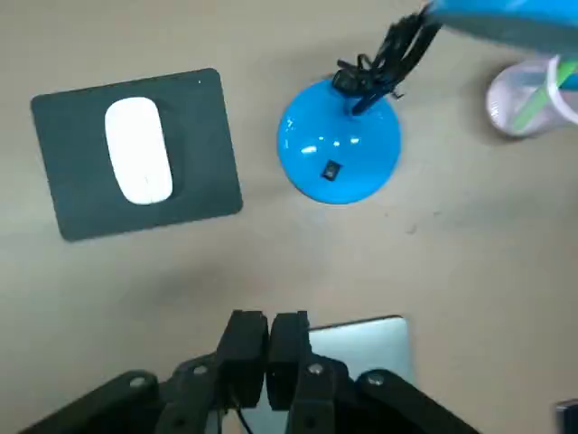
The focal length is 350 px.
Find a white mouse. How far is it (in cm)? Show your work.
Location: (135, 140)
Endpoints: (127, 99), (148, 203)
Span in pixels = sqrt((148 - 127)^2 + (203 - 99)^2) = 106 px
Real span: about 11.0 cm
Depth = focal length * real span / span in pixels = 350 * 11.0 / 106 = 36.3 cm
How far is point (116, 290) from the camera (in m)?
0.396
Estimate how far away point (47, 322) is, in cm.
39.6
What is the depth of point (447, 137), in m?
0.398
